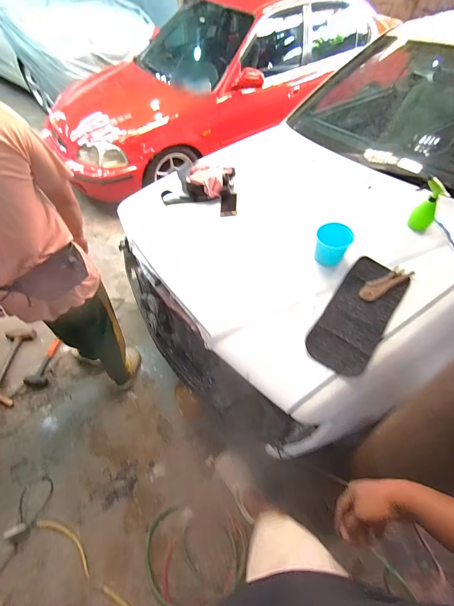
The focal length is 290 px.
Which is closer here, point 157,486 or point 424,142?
point 157,486

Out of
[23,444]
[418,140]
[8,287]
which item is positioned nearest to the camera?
[8,287]

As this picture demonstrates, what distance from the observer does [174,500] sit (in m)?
1.28

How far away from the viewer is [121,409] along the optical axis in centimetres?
153.4

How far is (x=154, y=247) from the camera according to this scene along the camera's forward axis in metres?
1.25

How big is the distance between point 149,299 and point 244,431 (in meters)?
0.66

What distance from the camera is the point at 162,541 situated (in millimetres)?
1180

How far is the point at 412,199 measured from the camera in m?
1.11

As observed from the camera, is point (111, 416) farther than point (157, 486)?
Yes

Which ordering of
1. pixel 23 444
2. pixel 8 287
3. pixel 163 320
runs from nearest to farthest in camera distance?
1. pixel 8 287
2. pixel 163 320
3. pixel 23 444

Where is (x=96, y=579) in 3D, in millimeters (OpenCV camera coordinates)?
(-494, 1041, 1080)

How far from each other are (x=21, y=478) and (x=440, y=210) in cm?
205.4

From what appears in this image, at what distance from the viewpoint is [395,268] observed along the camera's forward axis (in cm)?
101.8

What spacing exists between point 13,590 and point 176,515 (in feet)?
2.02

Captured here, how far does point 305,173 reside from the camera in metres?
1.36

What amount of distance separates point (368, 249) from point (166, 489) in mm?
1351

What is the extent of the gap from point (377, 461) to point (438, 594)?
0.81 meters

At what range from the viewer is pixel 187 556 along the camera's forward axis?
3.773ft

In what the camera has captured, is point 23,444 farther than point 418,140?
No

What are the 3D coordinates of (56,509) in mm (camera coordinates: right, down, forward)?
(-732, 883, 1231)

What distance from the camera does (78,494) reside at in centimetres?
127.4

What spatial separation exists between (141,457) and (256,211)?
4.143 feet

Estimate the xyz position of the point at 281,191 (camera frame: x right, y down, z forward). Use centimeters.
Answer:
(23.9, -49.2, 129.4)
